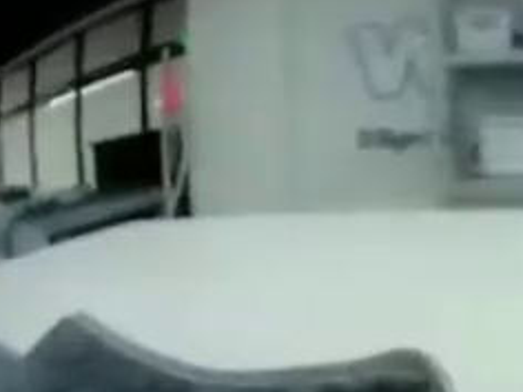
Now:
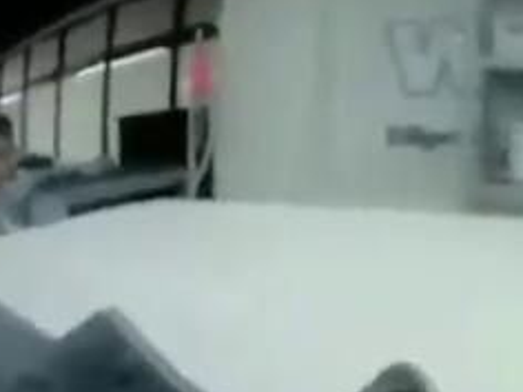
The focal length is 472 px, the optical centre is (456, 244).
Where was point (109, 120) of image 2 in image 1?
[83, 147]
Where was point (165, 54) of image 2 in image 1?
[133, 76]
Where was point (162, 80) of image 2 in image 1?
[133, 103]
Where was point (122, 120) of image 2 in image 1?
[97, 146]
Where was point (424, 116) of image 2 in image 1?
[393, 117]
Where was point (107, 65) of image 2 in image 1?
[78, 92]
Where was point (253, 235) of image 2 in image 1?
[222, 247]
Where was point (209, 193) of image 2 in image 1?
[187, 211]
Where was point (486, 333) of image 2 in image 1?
[439, 322]
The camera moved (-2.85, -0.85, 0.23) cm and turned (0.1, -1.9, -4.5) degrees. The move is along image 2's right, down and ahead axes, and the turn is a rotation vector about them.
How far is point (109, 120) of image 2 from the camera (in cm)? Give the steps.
Same point in image 1: (83, 147)
Lens distortion: too large to triangulate
Depth by eye ~ 352.2 cm
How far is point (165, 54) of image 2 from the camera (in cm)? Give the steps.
Same point in image 1: (133, 76)
Lens distortion: too large to triangulate
Depth by eye ~ 330.7 cm
